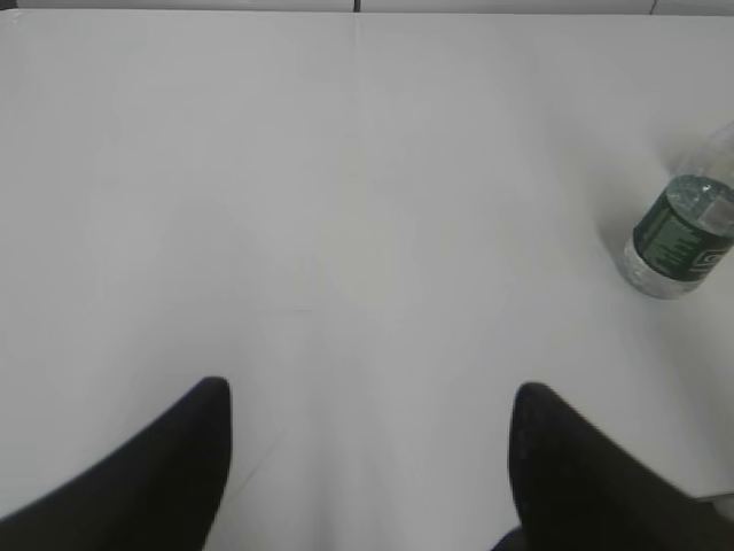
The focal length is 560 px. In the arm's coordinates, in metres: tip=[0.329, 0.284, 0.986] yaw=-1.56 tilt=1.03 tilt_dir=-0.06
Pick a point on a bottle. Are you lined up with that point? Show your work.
Bottle: at (679, 230)
Going straight down, the gripper lands: below the image
Error right in the image ~ 0.203 m
Error up in the image ~ 0.184 m
Image right, in the arm's axes = (cos(yaw), sin(yaw)) = (cos(-1.56), sin(-1.56)) = (0.011, -1.000)
Image up, in the arm's axes = (-sin(yaw), cos(yaw)) = (1.000, 0.011)
Move = error right * image right + error up * image up = 0.203 * (0.011, -1.000) + 0.184 * (1.000, 0.011) = (0.186, -0.201) m
Goal = tip + move = (0.329, 0.284) + (0.186, -0.201) = (0.515, 0.083) m
Distance to move = sqrt(0.186**2 + (-0.201)**2) = 0.274 m
Lined up (within 0.02 m)? 0.274 >= 0.02, so no
